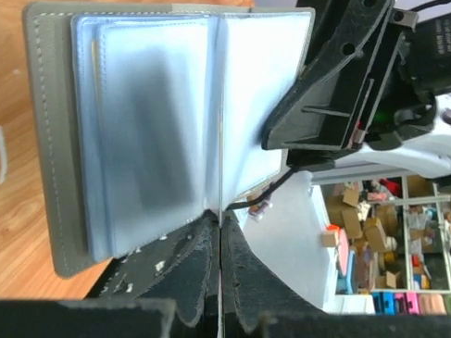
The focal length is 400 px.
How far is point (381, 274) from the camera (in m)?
4.42
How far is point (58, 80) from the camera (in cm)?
12.3
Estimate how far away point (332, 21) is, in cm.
25.3
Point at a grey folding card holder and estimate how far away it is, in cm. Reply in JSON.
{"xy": [161, 78], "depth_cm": 15.3}
